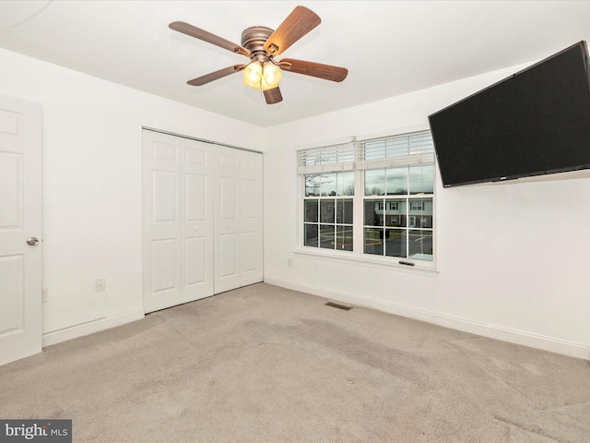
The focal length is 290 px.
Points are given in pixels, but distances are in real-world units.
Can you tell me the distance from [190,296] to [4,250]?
190 cm

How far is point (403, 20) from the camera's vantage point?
202cm

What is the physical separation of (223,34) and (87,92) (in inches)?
66.0

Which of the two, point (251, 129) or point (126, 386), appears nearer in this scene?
point (126, 386)

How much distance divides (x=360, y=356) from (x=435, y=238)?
1.55m

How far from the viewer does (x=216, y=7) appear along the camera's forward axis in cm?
186

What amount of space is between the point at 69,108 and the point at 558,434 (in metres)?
4.38

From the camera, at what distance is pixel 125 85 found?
3.09 meters

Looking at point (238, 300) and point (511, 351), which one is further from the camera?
point (238, 300)

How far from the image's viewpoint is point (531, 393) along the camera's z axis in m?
1.93

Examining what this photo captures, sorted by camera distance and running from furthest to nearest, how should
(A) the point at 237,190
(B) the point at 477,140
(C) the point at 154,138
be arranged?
(A) the point at 237,190, (C) the point at 154,138, (B) the point at 477,140

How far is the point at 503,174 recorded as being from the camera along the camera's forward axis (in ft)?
7.49

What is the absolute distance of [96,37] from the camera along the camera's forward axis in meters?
2.24

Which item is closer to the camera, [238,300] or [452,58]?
[452,58]

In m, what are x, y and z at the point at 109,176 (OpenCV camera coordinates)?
(-1.93, -0.46, 3.00)

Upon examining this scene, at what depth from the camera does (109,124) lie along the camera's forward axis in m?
3.00

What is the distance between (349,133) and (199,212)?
7.37 ft

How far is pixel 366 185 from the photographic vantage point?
376 cm

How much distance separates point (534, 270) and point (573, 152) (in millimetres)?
1269

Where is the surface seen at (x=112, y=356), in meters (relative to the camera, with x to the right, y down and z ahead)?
(-1.52, 1.12, 2.40)

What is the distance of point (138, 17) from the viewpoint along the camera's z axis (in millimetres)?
2002

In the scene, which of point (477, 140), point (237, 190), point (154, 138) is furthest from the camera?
point (237, 190)

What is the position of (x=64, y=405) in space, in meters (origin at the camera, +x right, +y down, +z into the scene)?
(-1.44, 1.14, 1.80)
